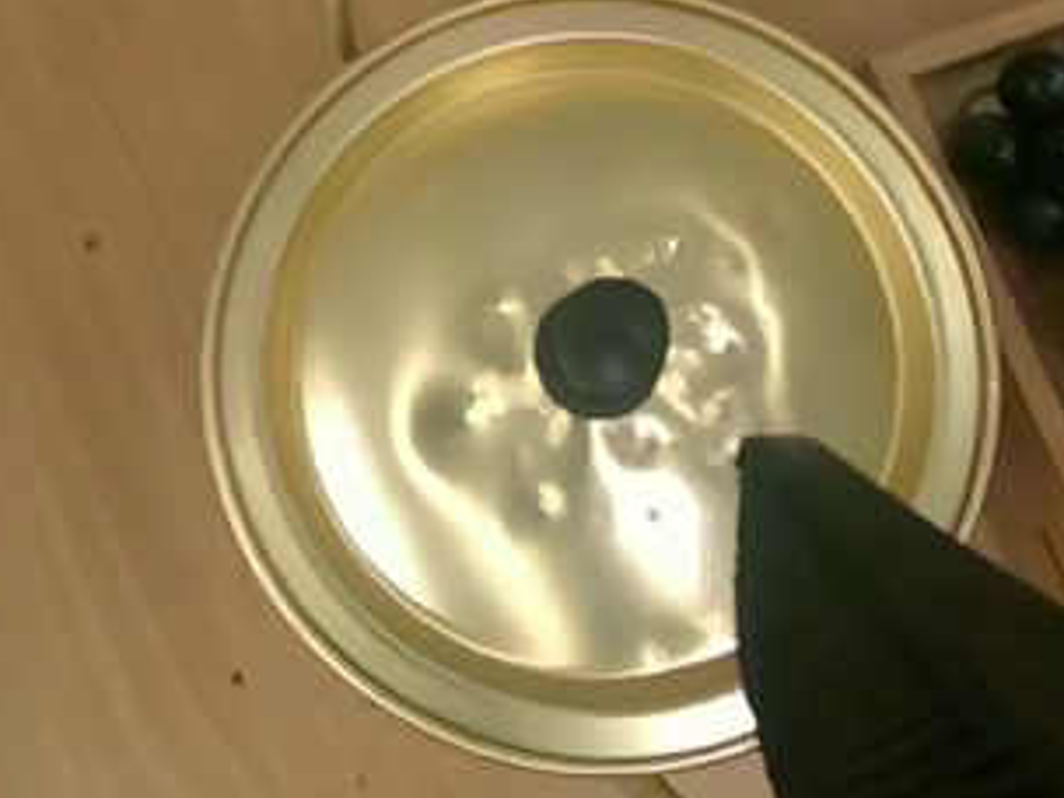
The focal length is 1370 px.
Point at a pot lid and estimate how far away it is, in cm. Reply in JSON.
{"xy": [484, 197], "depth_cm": 30.6}
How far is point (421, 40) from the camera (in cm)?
31.3
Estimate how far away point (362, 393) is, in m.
0.296
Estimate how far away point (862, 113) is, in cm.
31.0
